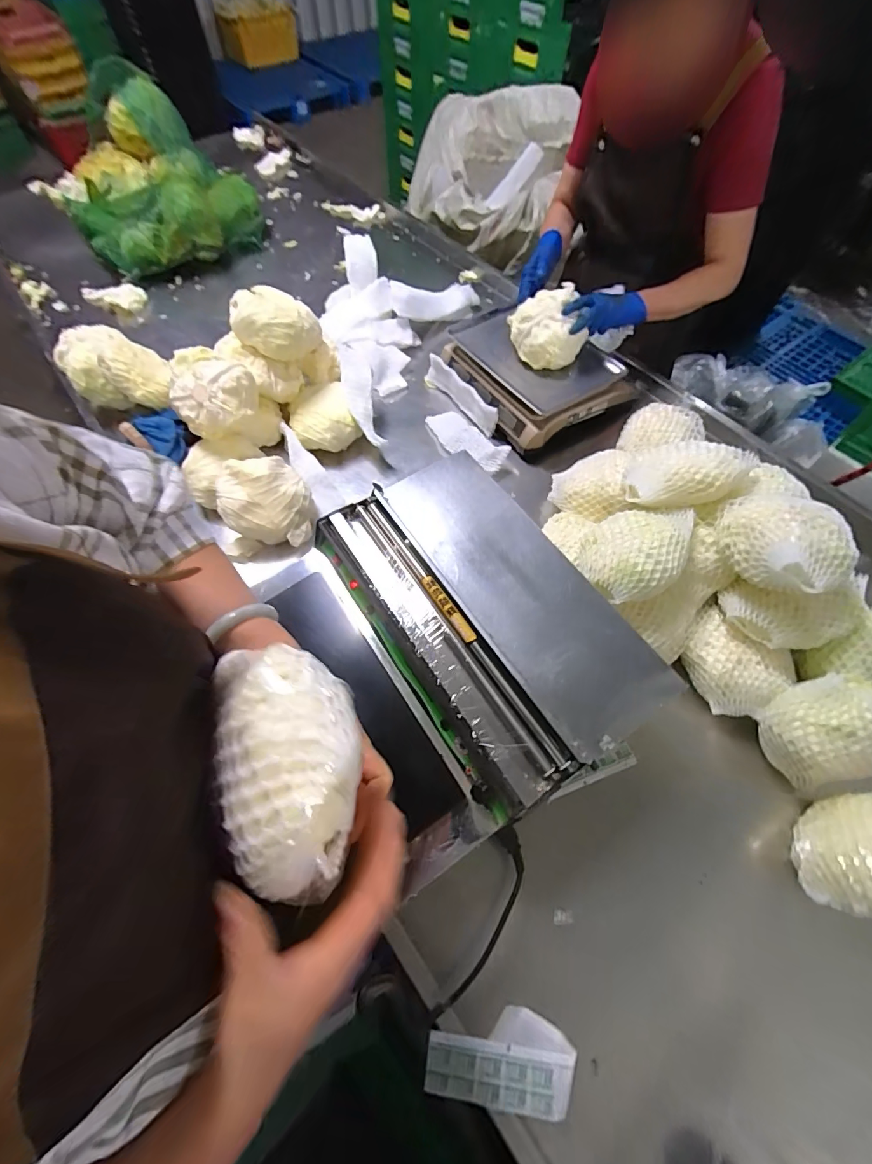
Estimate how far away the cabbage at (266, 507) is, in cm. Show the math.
Endpoints: (216, 506), (315, 506)
Physical size ≈ 18.4 cm
Size in the image = 315 - 216 = 99 px
Focal length ≈ 440 px
Distance = focal length · physical size / size in the image = 440 · 18.4 / 99 = 81.8 cm
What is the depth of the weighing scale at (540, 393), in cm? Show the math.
Endpoints: (501, 432), (625, 366)
Physical size ≈ 32.1 cm
Size in the image = √((625 - 501)² + (432 - 366)²) = 140 px
Distance = focal length · physical size / size in the image = 440 · 32.1 / 140 = 100.9 cm
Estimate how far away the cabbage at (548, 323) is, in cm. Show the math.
Endpoints: (547, 289), (547, 370)
Physical size ≈ 16.9 cm
Size in the image = 370 - 289 = 81 px
Distance = focal length · physical size / size in the image = 440 · 16.9 / 81 = 91.8 cm
